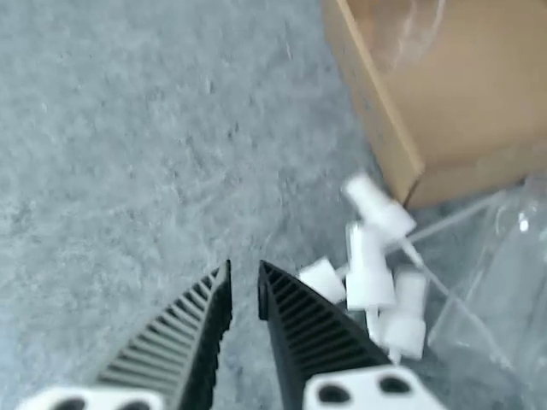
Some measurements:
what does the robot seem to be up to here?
it looks like it's getting ready to pick up the white plastic pieces, though i can't be sure where they'll go.
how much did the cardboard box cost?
i can't tell what the box cost from a photo.
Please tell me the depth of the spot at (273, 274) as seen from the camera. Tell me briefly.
It's about 0.123 meters away.
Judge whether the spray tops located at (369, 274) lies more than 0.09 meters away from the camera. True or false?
true
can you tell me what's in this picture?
a black ridged gripper is over a mottled grey surface, with a few white plastic pieces with thin stems, some clear plastic and an open brown cardboard box off to the right.
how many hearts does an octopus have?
an octopus has three hearts.
